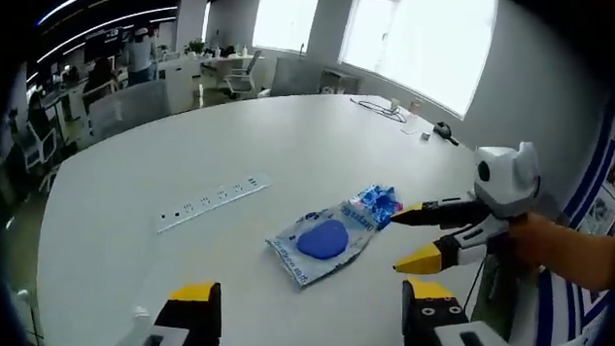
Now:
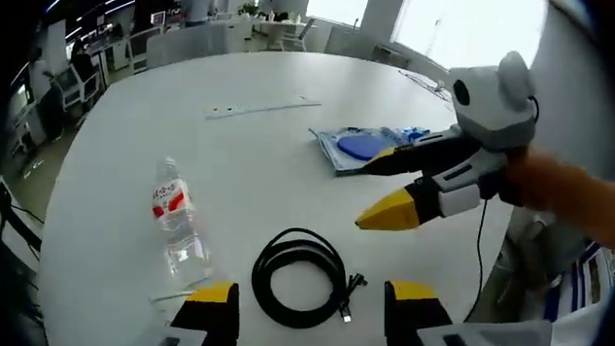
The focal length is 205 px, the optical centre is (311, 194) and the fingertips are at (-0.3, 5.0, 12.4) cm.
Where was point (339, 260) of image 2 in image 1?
out of view
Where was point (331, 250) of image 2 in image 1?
out of view
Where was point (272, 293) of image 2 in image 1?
out of view
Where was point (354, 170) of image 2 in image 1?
[320, 278]
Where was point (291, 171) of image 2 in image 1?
[256, 294]
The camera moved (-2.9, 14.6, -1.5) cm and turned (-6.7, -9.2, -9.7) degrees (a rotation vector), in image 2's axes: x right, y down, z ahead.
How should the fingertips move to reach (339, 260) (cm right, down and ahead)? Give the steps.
Match in image 1: out of view, so can't triangulate
Depth by eye ≈ 24.0 cm
Right of the camera ≈ 3.4 cm
Down from the camera ≈ 8.1 cm
From the fingertips = (right, down, depth) − fingertips = (3.4, 8.1, 24.0) − (-0.3, 5.0, 12.4) = (3.7, 3.1, 11.6) cm
Between the fingers? no
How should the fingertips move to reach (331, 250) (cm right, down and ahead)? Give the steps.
Match in image 1: out of view, so can't triangulate
Depth by eye ≈ 24.9 cm
Right of the camera = (x − centre x) × depth ÷ focal length = (331 − 311) × 24.9 ÷ 205 = 2.4 cm
Down from the camera = (y − centre y) × depth ÷ focal length = (250 − 194) × 24.9 ÷ 205 = 6.8 cm
From the fingertips = (right, down, depth) − fingertips = (2.4, 6.8, 24.9) − (-0.3, 5.0, 12.4) = (2.7, 1.8, 12.5) cm
Between the fingers? no
